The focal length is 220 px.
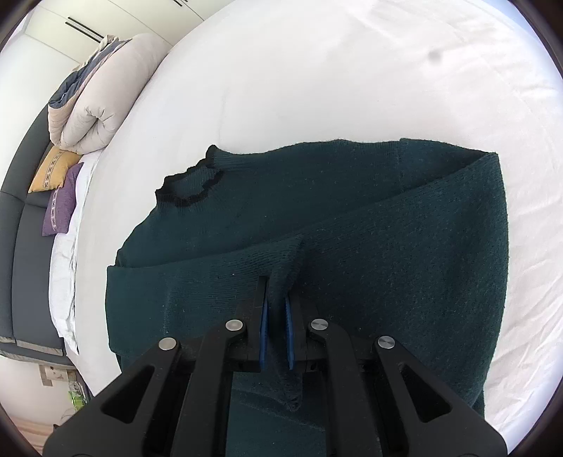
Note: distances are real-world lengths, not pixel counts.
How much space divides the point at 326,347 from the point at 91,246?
94.3 cm

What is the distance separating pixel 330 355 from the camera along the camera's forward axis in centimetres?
6.3

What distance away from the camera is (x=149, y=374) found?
0.176 feet

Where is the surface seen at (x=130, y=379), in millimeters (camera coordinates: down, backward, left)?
(48, -46, 48)

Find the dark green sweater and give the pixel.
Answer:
[387,253]

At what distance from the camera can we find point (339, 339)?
0.234ft

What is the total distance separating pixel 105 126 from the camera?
61.1 cm

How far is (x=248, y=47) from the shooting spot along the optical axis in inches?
15.29

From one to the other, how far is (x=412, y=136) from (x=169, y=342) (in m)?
0.271

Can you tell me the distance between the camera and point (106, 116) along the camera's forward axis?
0.606 metres

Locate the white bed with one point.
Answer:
(352, 70)

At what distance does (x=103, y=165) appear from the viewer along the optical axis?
0.732 m

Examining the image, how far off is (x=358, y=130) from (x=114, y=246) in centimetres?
64.2

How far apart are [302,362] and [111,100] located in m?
1.104

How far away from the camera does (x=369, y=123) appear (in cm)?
22.0

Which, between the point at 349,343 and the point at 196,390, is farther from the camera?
the point at 349,343

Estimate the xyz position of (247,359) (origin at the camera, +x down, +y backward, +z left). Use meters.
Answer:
(0.045, -0.067, 0.010)
